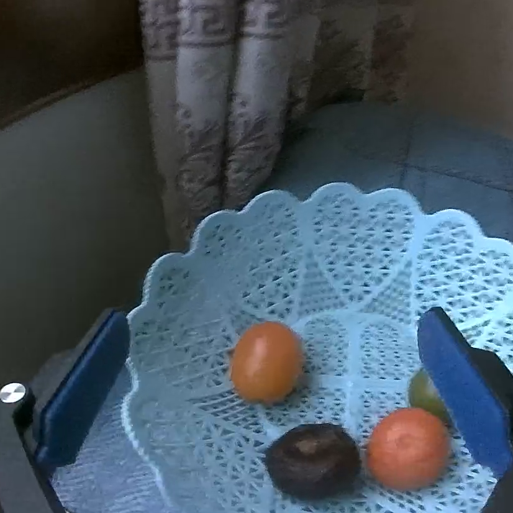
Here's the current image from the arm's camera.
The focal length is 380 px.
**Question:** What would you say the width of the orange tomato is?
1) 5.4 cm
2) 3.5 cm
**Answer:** 2

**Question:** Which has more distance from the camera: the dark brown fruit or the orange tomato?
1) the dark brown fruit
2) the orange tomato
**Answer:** 2

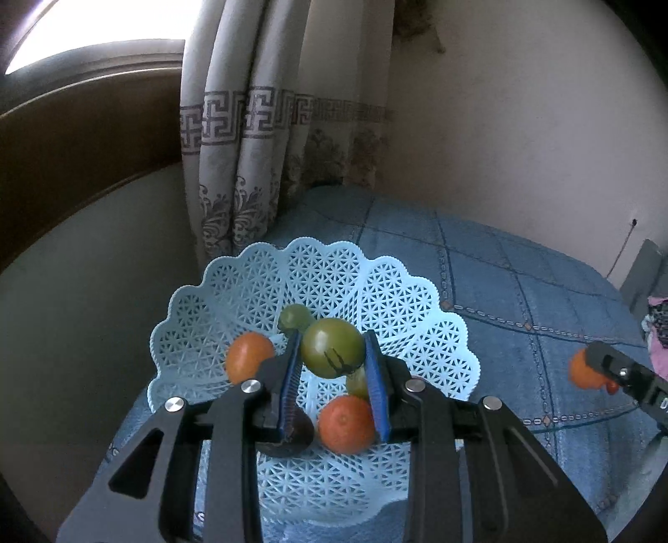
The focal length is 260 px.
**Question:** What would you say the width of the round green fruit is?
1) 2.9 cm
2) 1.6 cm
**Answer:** 1

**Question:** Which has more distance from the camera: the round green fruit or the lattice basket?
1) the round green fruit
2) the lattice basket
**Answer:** 2

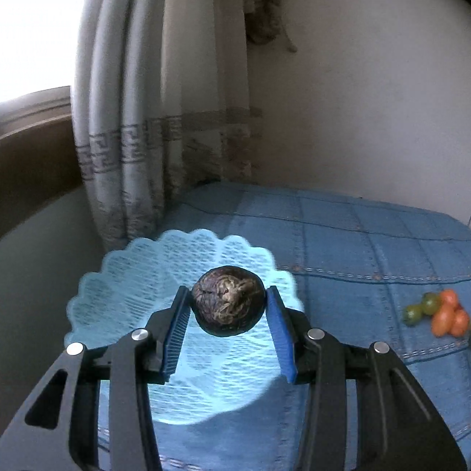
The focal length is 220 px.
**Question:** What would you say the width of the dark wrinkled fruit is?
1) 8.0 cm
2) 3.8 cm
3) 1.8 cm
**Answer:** 2

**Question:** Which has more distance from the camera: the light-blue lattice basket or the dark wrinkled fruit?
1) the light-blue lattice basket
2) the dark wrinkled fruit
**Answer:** 1

